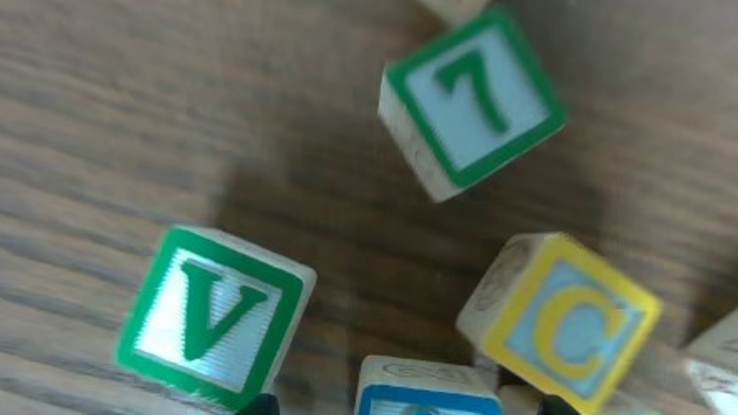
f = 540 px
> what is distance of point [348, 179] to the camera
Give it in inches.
Maybe 5.6 in.
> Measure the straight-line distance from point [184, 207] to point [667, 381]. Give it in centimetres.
That's roughly 13.6 cm.
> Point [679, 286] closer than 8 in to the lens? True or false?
true
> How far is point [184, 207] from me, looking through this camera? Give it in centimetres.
Looks like 14.0 cm.
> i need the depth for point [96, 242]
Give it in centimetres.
Point [96, 242] sits about 13.9 cm away.
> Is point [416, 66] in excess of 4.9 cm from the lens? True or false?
true
